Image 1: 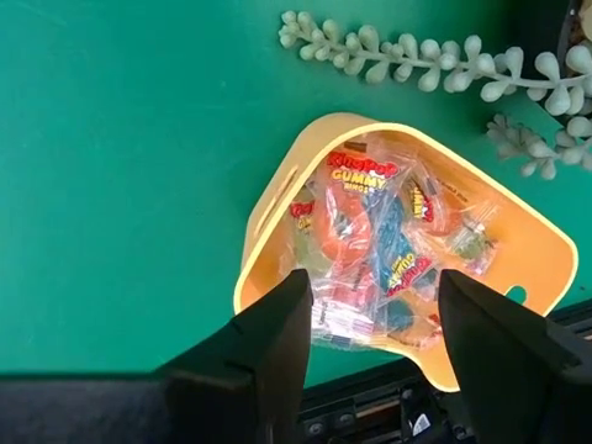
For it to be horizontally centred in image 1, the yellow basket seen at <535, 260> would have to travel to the left.
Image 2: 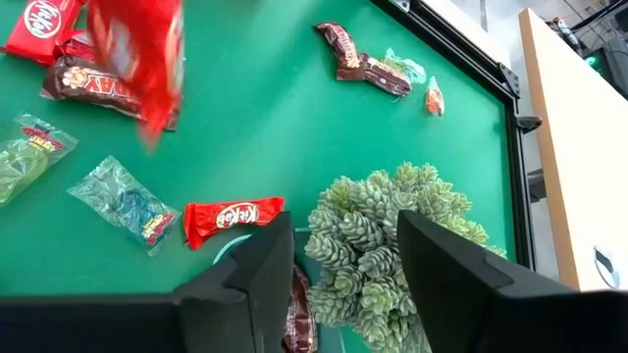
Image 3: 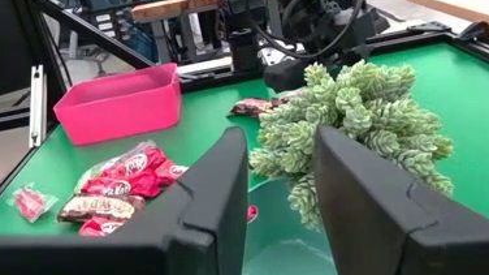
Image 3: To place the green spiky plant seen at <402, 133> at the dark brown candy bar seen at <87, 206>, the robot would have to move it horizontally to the left in the image.
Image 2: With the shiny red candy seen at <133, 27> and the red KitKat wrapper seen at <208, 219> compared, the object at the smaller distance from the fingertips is the shiny red candy.
